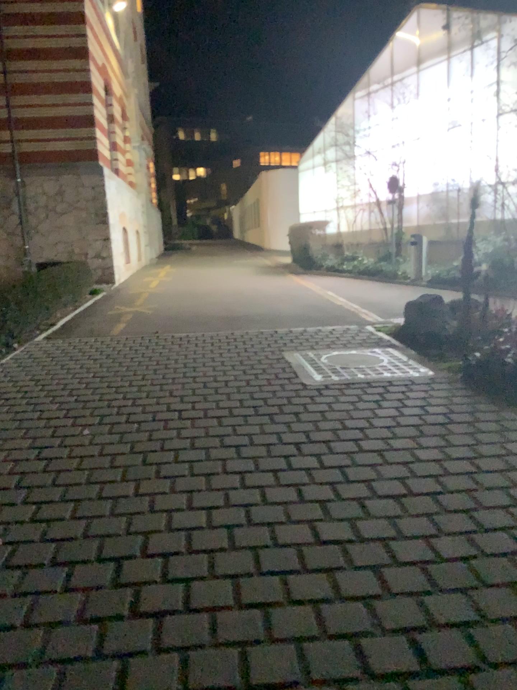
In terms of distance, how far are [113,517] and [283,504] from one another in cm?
87

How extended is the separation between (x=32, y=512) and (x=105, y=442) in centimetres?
95

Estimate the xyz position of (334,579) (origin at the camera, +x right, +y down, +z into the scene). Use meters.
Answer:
(0.31, 0.99, 2.32)

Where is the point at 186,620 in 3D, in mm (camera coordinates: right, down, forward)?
(-265, 1044, 2088)

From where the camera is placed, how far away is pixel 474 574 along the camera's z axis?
2.34 m

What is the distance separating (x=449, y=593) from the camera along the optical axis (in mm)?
2219

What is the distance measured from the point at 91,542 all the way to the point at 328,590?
3.69 ft

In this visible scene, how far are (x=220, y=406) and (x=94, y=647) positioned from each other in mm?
2620

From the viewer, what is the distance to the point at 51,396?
490cm

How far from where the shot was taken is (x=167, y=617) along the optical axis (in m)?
2.11

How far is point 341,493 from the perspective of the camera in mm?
3059

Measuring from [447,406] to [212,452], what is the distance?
1937mm

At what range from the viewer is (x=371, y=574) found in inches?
92.4

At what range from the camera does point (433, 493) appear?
3021 mm

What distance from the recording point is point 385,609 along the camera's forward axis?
6.99 feet

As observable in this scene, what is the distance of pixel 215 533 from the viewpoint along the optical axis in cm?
268

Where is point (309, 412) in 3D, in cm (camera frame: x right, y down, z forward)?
(40, 58, 435)
